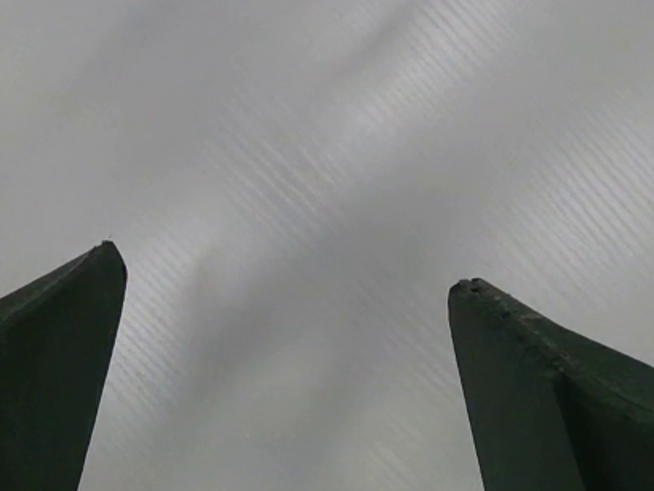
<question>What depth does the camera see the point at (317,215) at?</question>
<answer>Maybe 258 mm.</answer>
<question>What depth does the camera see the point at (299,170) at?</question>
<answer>Maybe 258 mm.</answer>
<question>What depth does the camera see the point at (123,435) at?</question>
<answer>Maybe 247 mm.</answer>
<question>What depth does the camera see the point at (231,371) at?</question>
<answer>Maybe 252 mm.</answer>
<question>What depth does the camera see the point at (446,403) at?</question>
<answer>Maybe 260 mm.</answer>
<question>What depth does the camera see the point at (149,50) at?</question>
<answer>Maybe 254 mm.</answer>
